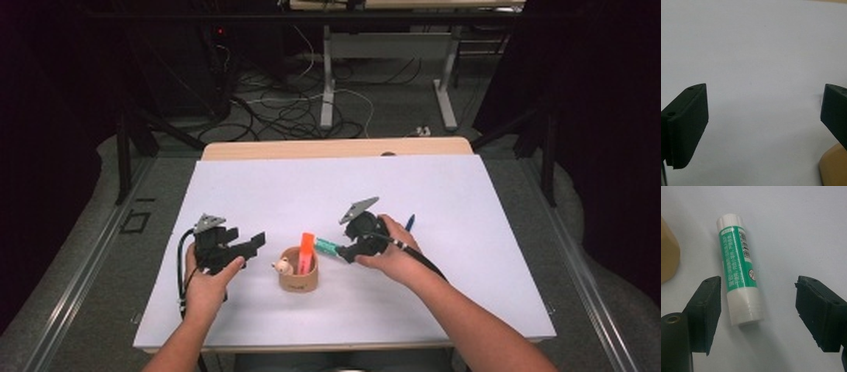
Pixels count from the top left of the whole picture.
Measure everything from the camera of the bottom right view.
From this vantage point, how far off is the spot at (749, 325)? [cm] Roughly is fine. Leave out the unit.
14

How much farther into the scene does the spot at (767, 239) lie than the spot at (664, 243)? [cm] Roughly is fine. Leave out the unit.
6

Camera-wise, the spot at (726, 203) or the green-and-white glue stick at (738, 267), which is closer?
green-and-white glue stick at (738, 267)

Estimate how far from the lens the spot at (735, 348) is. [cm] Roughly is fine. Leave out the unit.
13

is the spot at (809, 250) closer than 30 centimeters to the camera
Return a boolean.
True

